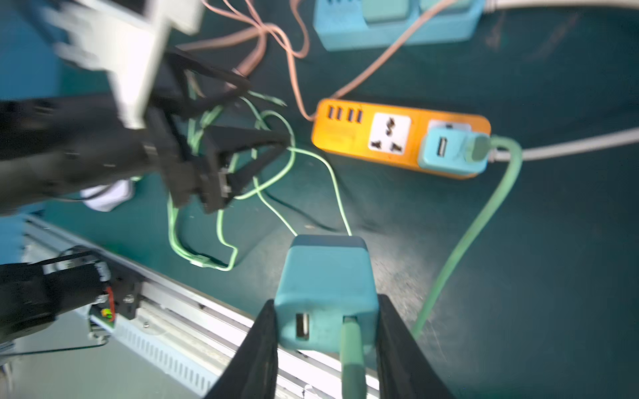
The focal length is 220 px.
Between point (555, 278) and point (173, 194), what's the distance?
Options: 0.678 metres | 1.436 metres | 0.320 metres | 3.041 metres
=> 0.320 metres
Next, the distance between the teal charger block seen at (324, 276) and the orange power strip seen at (345, 130).
Options: 0.167 metres | 0.608 metres | 1.162 metres | 0.319 metres
=> 0.167 metres
Depth order question: does the teal charger block seen at (324, 276) come after the orange power strip seen at (345, 130) going away from the camera?
Options: No | Yes
=> No
Report the depth value at point (129, 80).
Options: 0.133 metres | 0.247 metres | 0.071 metres
=> 0.133 metres
Point (137, 220) is how far from the camera?
Options: 0.378 metres | 0.256 metres
=> 0.378 metres
Camera-to-point (555, 278) range?
Options: 0.469 metres | 0.302 metres | 0.125 metres | 0.194 metres
=> 0.194 metres
How far does the camera sit from point (173, 194)?
Options: 0.163 metres | 0.322 metres | 1.266 metres | 0.639 metres
=> 0.163 metres
For point (433, 260) and point (161, 105), how much farther from the camera is the first?
Options: 0.067 metres | 0.044 metres
=> 0.067 metres
